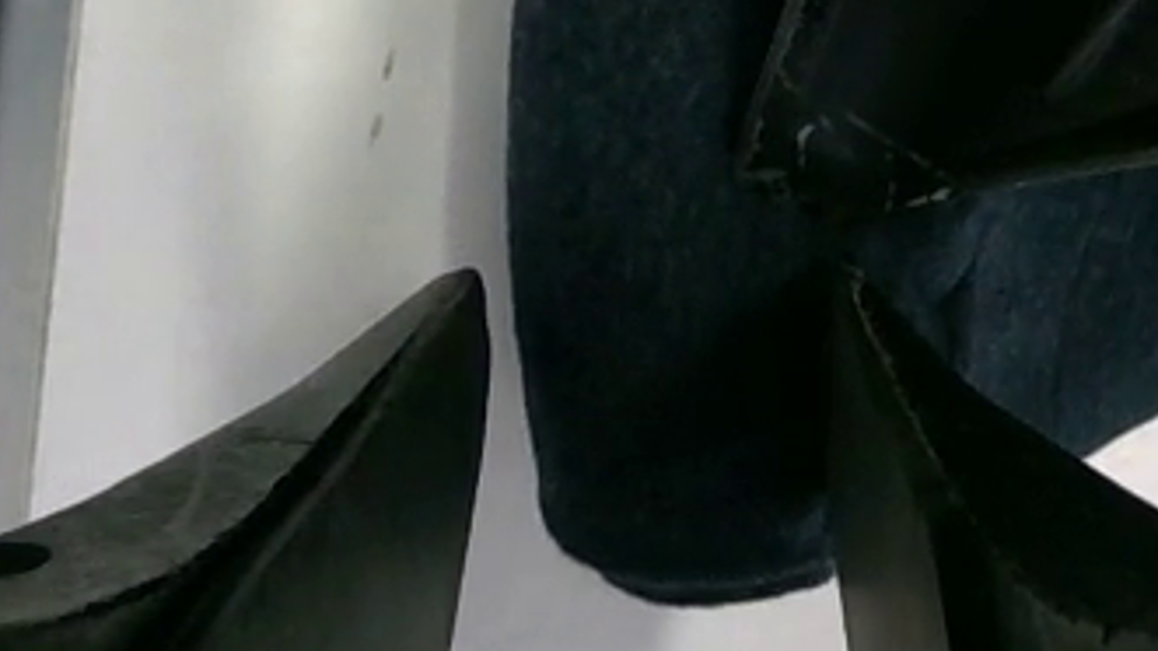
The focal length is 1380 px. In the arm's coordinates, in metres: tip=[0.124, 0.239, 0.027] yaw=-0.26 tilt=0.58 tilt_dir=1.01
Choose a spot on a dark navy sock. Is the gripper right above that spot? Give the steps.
Dark navy sock: pixel (673, 288)
Spot straight below the gripper: (647, 304)
Offset right in the picture: about 0.002 m
Offset up in the picture: about 0.003 m
Picture right, in the arm's axes = (cos(yaw), sin(yaw)) = (cos(-0.26), sin(-0.26)) = (0.966, -0.257)
Picture up, in the arm's axes = (-sin(yaw), cos(yaw)) = (0.257, 0.966)
Move = offset right * picture right + offset up * picture up = 0.002 * (0.966, -0.257) + 0.003 * (0.257, 0.966) = (0.003, 0.002) m
New position = tip + move = (0.124, 0.239) + (0.003, 0.002) = (0.127, 0.241) m
Distance to move = sqrt(0.003^2 + 0.002^2) = 0.004 m
Lined up (within 0.02 m)? 0.004 < 0.02, so yes
